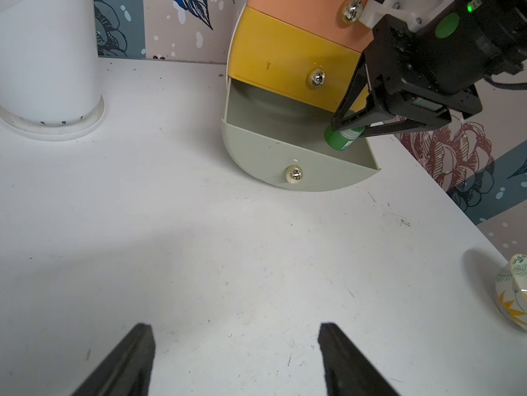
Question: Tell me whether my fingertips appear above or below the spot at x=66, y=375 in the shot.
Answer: In the shot, the fingertips are above the spot at x=66, y=375.

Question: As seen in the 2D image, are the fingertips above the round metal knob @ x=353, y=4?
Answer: No.

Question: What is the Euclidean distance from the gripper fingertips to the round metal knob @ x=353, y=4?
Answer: The round metal knob @ x=353, y=4 is 0.324m away.

